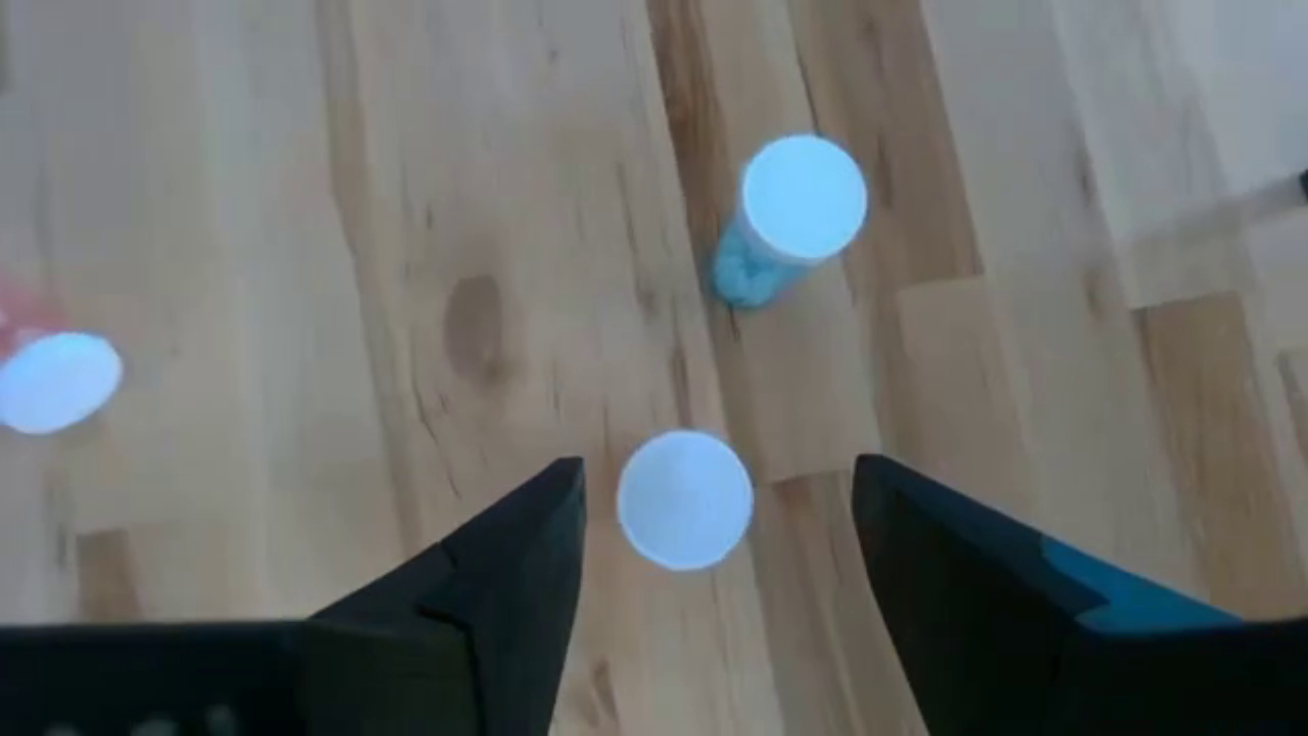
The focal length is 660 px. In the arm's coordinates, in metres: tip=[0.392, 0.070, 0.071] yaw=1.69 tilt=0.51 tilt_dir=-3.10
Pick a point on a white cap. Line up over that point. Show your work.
White cap: at (683, 483)
Spot straight below the gripper: (717, 479)
Error right in the image: about -0.007 m
Error up in the image: about -0.001 m
Image right, in the arm's axes = (cos(yaw), sin(yaw)) = (cos(1.69), sin(1.69)) = (-0.119, 0.993)
Image up, in the arm's axes = (-sin(yaw), cos(yaw)) = (-0.993, -0.119)
Move = error right * image right + error up * image up = -0.007 * (-0.119, 0.993) + (-0.001) * (-0.993, -0.119) = (0.002, -0.007) m
Goal = tip + move = (0.392, 0.070) + (0.002, -0.007) = (0.394, 0.063) m
Distance to move = sqrt(0.002^2 + (-0.007)^2) = 0.007 m
Lined up to begin with (within 0.02 m)? 0.007 < 0.02, so yes
